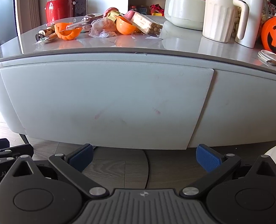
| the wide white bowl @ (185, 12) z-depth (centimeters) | 37.0 |
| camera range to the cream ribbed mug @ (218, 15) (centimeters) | 27.3 |
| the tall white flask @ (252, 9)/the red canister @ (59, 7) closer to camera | tall white flask |
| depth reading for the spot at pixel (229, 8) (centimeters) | 25.0 |
